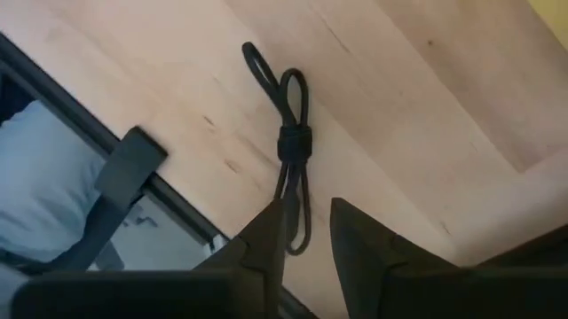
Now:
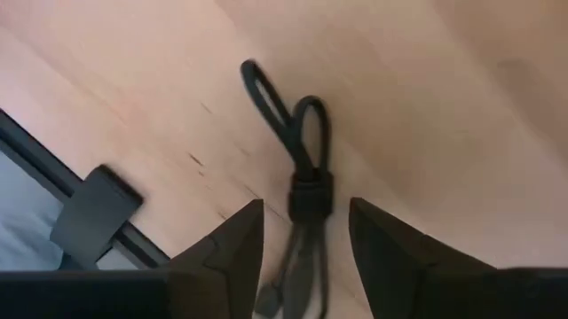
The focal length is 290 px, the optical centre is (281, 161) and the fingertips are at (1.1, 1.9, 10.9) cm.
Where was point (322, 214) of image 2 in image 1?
[304, 156]
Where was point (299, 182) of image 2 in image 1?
[285, 130]
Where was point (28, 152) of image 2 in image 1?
[76, 116]
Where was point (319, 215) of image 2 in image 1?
[302, 157]
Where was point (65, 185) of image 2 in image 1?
[105, 143]
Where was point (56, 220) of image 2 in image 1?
[97, 173]
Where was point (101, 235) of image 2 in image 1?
[134, 184]
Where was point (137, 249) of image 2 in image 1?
[162, 195]
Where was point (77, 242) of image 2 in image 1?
[115, 190]
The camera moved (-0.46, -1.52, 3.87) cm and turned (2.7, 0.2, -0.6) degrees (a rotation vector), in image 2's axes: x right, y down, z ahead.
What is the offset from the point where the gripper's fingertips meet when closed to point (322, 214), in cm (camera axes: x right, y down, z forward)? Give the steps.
Match in image 1: (304, 156)
Lens distortion: small
Corrected for the turn = (304, 156) rotated by (-2.7, -0.2, 0.6) degrees = (303, 170)
Parallax in y = 170 - 214 = -44 px
Pixels from centre = 170 - 161 = 9 px
Depth = (focal length × move down - pixels from centre × move ahead) / parallax = (290 × (-1.52) - 9 × 3.87) / (-44) = (-440.8 - 34.83) / (-44) = -475.63 / (-44) = 10.8 cm
Right of the camera = (x - centre x) × depth / focal length = (322 - 281) × 10.8 / 290 = 1.5 cm
Down from the camera = (y - centre y) × depth / focal length = (214 - 161) × 10.8 / 290 = 2.0 cm
From the fingertips = (right, down, depth) - fingertips = (1.5, 2.0, 10.8) - (1.1, 1.9, 10.9) = (0.4, 0.1, -0.1) cm
Between the fingers? yes
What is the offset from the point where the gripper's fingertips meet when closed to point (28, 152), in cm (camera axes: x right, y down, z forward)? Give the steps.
Match in image 1: (76, 116)
Lens distortion: small
Corrected for the turn = (76, 116) rotated by (-2.7, -0.2, 0.6) degrees = (76, 128)
Parallax in x = 76 - 28 = 48 px
Pixels from centre = 76 - 281 = -205 px
Depth = (focal length × move right - pixels from centre × move ahead) / parallax = (290 × (-0.46) - (-205) × 3.87) / 48 = (-133.4 - (-793.35)) / 48 = 659.95 / 48 = 13.7 cm
Right of the camera ≈ -12.1 cm
Down from the camera ≈ -0.4 cm
From the fingertips = (right, down, depth) - fingertips = (-12.1, -0.4, 13.7) - (1.1, 1.9, 10.9) = (-13.2, -2.3, 2.8) cm
Between the fingers? no
